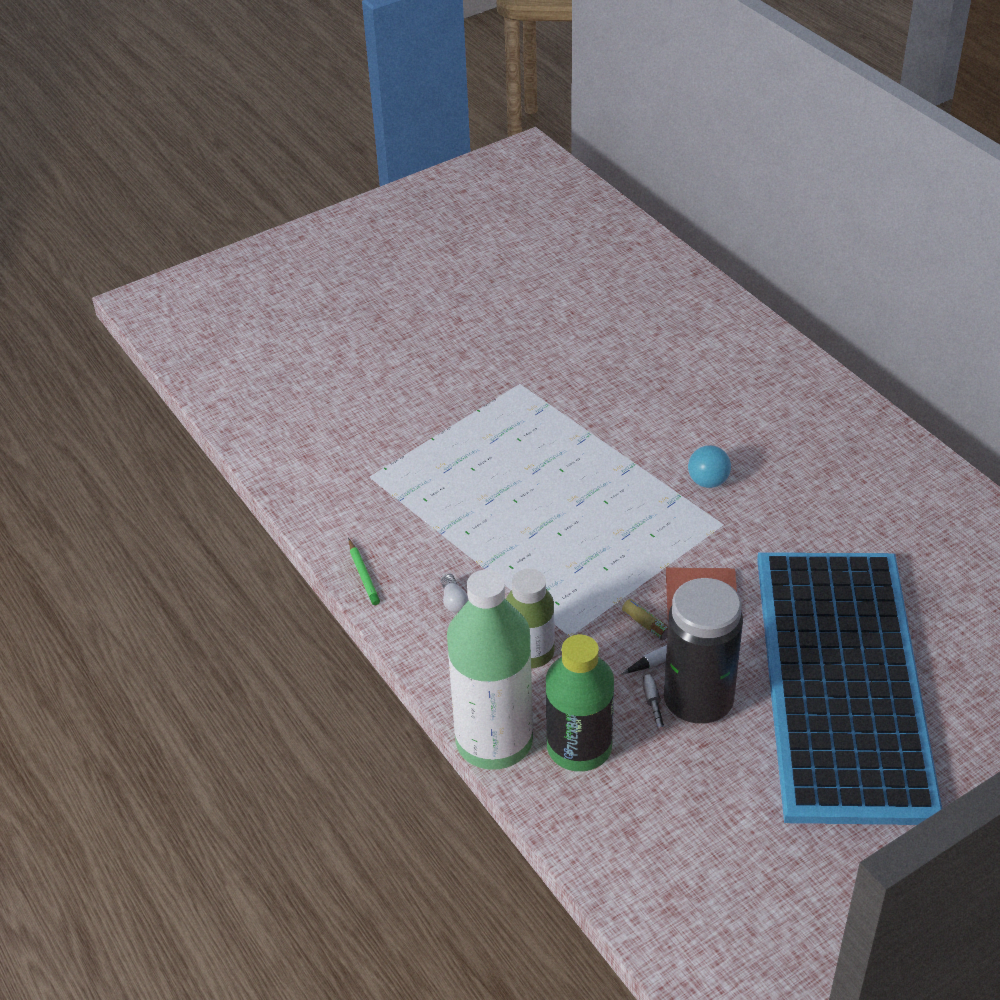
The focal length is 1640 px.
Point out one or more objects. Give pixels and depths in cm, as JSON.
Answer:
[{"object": "battery", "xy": [645, 619], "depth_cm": 151.1}, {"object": "bulb", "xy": [453, 594], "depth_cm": 152.7}]

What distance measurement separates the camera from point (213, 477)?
281.7 centimetres

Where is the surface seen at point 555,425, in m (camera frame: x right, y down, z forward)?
(0.058, -0.078, 1.724)

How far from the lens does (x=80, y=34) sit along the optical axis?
12.910 ft

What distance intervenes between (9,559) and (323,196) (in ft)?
3.67

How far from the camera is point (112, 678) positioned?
98.64 inches

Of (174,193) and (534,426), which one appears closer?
(534,426)

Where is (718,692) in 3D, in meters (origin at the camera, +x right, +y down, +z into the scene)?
(0.188, 0.165, 1.406)

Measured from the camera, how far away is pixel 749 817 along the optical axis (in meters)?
1.37

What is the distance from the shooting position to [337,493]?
166.1cm

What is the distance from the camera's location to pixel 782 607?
1.51 metres

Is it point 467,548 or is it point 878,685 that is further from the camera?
point 467,548

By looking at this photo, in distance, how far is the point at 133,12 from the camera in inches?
157.67

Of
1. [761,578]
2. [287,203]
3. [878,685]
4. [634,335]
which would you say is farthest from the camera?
[287,203]

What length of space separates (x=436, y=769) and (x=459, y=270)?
796 mm

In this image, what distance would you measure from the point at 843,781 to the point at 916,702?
11.4 cm

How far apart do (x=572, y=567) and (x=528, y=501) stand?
0.330ft

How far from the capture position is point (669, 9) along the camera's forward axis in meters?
1.90
